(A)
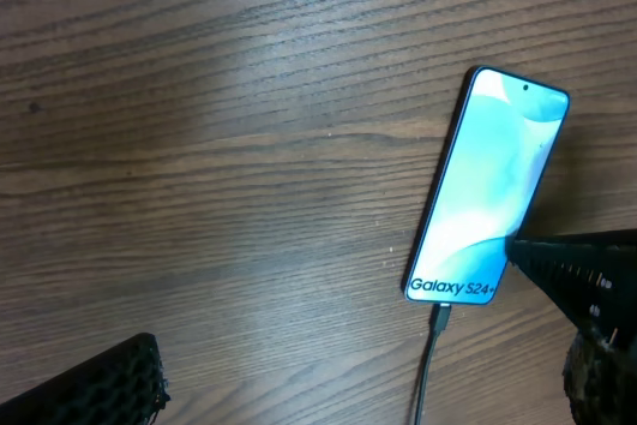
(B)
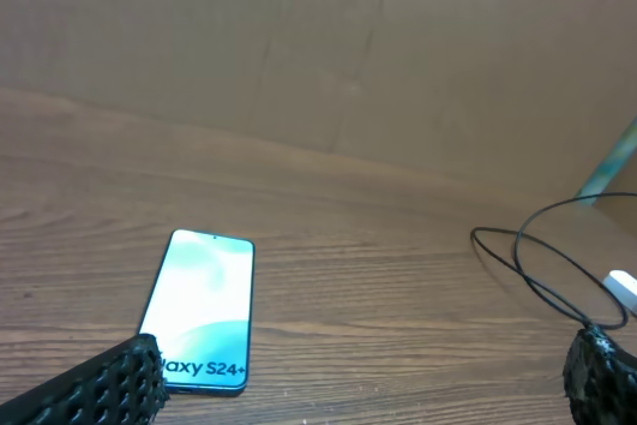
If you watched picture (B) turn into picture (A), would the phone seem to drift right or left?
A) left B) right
B)
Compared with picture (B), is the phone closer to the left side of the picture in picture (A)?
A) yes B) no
B)
